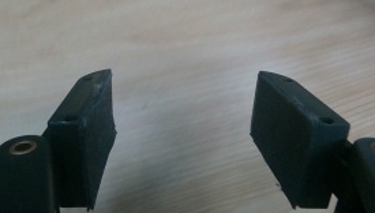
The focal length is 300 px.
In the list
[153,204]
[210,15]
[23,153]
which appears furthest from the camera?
[210,15]

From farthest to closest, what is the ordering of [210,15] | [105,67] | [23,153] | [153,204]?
[210,15]
[105,67]
[153,204]
[23,153]

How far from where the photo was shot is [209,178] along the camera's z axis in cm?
13.2

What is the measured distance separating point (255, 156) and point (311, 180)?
0.06m

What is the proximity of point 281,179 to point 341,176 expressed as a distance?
1.8cm

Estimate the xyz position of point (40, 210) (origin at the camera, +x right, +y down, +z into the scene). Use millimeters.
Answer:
(-26, 19, 51)

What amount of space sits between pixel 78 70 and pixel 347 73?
0.456ft

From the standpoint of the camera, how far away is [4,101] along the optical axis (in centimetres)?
13.5

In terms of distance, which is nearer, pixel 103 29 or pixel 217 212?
pixel 217 212

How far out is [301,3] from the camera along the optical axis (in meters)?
0.18

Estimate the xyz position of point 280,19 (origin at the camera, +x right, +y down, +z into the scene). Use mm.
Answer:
(53, -50, 172)

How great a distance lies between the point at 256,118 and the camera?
0.10m

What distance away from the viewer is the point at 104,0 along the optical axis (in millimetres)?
166

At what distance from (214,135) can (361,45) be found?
0.326 ft

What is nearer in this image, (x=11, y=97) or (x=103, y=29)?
(x=11, y=97)

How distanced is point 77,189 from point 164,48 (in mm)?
98

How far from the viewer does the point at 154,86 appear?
0.15 m

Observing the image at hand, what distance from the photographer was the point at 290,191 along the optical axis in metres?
0.09

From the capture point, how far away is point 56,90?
0.459 ft

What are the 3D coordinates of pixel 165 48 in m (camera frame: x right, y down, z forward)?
(-0.012, -0.031, 0.157)

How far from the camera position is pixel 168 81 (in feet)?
0.49

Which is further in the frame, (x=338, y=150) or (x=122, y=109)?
(x=122, y=109)

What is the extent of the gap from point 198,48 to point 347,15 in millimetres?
92
